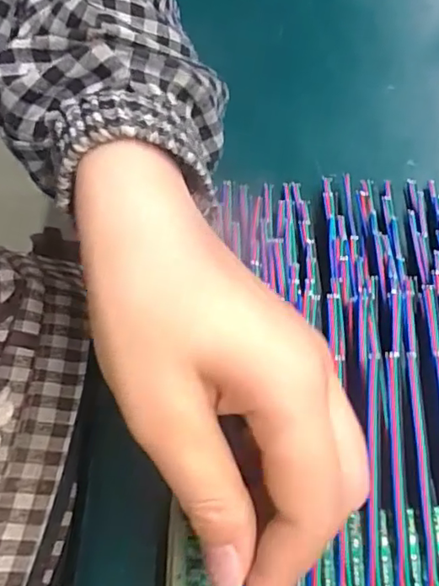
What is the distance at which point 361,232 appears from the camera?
0.921 feet

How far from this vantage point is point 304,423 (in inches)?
6.26

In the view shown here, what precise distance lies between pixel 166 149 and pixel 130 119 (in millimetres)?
16

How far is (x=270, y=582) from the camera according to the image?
0.170 meters

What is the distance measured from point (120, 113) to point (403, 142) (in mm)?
184

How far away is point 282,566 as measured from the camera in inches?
6.59

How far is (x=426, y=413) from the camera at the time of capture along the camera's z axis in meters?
0.240

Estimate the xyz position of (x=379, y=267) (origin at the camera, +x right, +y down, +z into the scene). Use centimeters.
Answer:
(8.3, -1.4, 26.6)

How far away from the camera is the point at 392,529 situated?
231mm

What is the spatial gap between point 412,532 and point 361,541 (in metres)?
0.022

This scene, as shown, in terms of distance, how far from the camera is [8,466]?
0.311 meters

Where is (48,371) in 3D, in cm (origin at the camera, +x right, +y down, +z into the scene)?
(-8.9, 4.0, 33.3)

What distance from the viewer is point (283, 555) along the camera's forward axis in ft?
0.548

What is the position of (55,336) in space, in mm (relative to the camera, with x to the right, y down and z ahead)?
(-89, 21, 342)

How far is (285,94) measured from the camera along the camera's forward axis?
1.145ft
